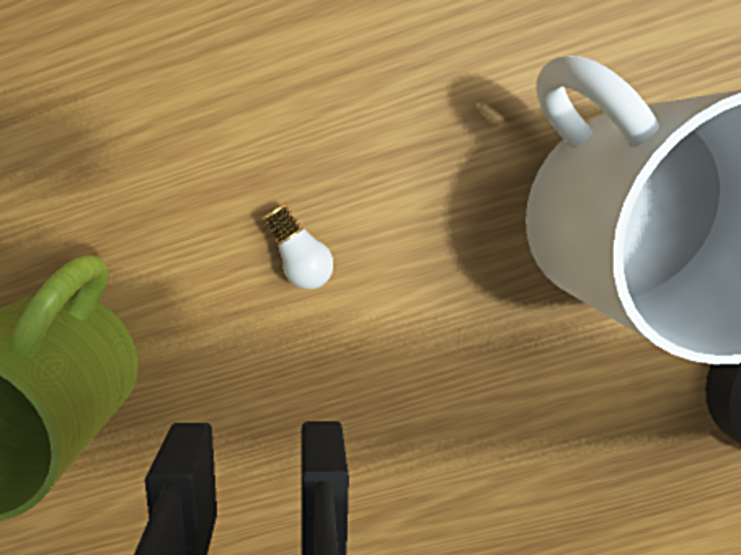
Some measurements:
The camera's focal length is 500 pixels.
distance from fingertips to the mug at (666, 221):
0.228 meters
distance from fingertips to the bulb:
0.131 meters
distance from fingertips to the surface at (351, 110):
0.172 meters
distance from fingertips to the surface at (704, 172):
0.242 meters
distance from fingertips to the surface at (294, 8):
0.193 meters
